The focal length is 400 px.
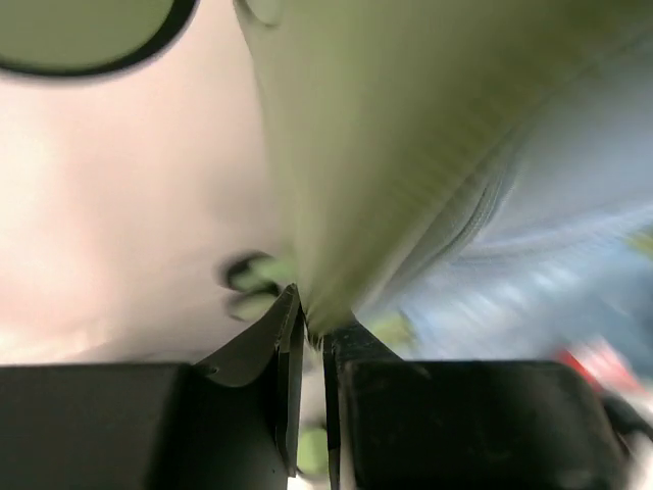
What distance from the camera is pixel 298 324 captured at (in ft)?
0.36

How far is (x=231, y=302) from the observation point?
1.639ft

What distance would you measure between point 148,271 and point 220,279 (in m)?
0.08

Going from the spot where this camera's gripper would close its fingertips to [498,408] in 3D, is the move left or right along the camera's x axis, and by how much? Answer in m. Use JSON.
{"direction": "right", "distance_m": 0.019}

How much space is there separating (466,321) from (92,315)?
409 millimetres

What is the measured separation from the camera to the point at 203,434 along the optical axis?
4.1cm

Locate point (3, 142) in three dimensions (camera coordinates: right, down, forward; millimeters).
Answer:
(-233, -78, 283)

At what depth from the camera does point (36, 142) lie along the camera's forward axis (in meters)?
0.29

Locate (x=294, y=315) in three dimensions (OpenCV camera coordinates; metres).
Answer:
(-0.010, 0.018, 0.111)

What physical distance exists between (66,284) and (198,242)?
5.39 inches

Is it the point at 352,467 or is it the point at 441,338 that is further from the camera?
the point at 441,338

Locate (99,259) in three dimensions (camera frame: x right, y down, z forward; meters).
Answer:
(-0.223, 0.009, 0.384)

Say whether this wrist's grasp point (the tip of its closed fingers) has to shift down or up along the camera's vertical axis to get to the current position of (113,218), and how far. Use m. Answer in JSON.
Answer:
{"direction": "up", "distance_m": 0.044}

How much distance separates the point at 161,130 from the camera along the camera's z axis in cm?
29.8

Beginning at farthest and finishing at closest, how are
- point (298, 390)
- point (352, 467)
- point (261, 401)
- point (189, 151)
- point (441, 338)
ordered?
1. point (441, 338)
2. point (189, 151)
3. point (298, 390)
4. point (261, 401)
5. point (352, 467)

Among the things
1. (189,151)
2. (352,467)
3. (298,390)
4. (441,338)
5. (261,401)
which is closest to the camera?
(352,467)

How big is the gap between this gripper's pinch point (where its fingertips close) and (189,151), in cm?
22.3

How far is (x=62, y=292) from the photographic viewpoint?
15.92 inches

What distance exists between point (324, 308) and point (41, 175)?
302 millimetres

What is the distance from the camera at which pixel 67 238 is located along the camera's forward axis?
0.35 m

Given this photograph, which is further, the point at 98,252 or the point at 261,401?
the point at 98,252

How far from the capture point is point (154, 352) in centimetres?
55.5

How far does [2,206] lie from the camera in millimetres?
319

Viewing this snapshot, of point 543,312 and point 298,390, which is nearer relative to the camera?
point 298,390

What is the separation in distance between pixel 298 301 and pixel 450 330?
308 millimetres

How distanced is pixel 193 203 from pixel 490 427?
1.200ft

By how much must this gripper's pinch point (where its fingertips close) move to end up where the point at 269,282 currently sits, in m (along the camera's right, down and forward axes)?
(-0.062, 0.020, 0.308)
